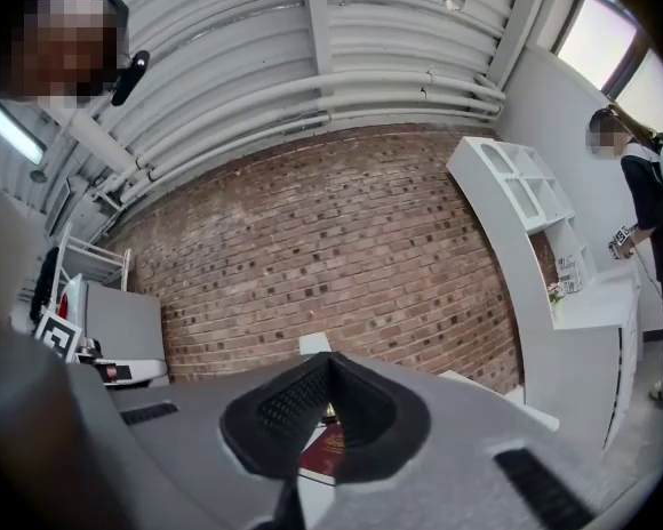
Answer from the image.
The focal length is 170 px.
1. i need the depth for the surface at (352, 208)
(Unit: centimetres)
Approximately 99.7cm.
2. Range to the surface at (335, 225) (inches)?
The camera is 38.2in from the surface at (335, 225).
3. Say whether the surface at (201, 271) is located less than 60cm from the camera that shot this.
No.
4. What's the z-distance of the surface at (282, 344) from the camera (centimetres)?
80.4cm from the camera.
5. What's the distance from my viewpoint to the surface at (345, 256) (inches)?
Around 36.0in.
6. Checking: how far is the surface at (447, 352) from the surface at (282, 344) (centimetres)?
The distance is about 85.2cm.
